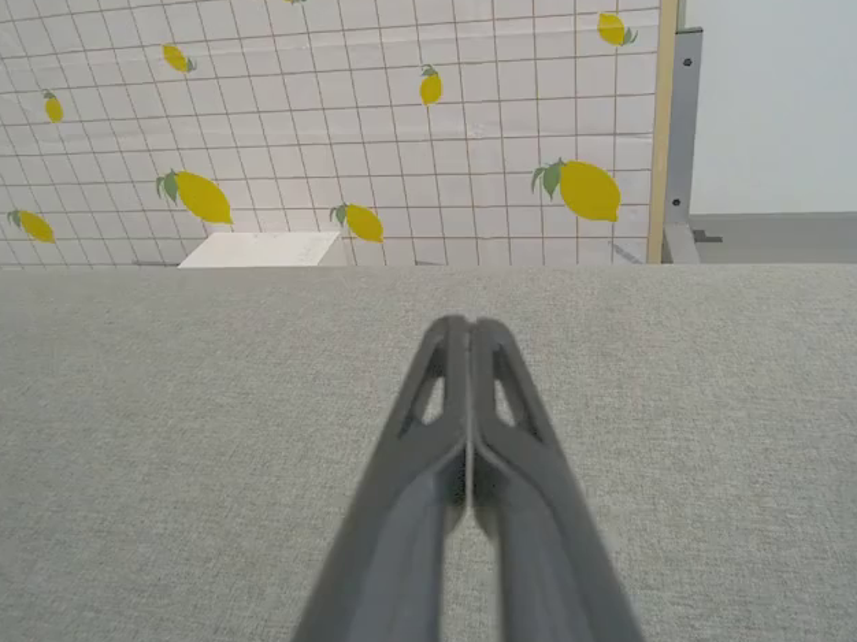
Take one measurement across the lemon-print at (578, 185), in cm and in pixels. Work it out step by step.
Physical span: about 12.0 cm
Edges: (543, 166), (618, 208)
Span in the image = sqrt((618 - 543)^2 + (208 - 166)^2) = 86 px
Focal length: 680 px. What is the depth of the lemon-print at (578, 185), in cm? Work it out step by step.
Depth = focal length * physical span / span in the image = 680 * 12.0 / 86 = 94.9 cm
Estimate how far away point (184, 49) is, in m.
0.944
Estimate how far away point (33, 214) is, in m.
1.165
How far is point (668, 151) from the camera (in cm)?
88.9
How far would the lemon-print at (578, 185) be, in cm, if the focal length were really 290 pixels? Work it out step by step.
Depth = focal length * physical span / span in the image = 290 * 12.0 / 86 = 40.5 cm
